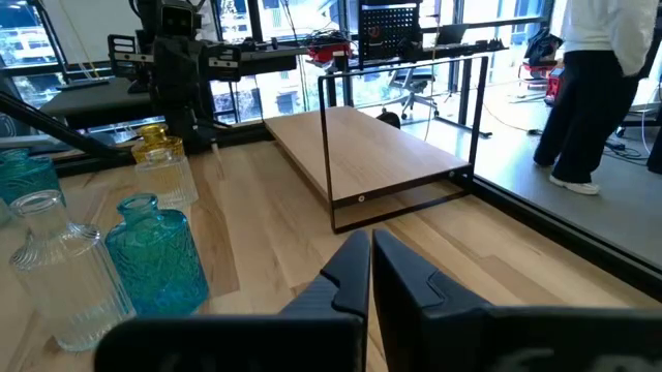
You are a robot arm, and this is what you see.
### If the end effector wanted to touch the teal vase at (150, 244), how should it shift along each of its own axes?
left 15.9 cm; down 7.9 cm; forward 13.4 cm

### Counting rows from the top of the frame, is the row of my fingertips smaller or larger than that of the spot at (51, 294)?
smaller

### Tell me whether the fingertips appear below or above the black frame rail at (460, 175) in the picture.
below

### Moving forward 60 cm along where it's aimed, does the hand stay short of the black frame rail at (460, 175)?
no

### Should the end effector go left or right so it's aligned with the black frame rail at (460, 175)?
right

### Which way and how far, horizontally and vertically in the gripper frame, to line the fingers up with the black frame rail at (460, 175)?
right 15.9 cm; down 9.3 cm

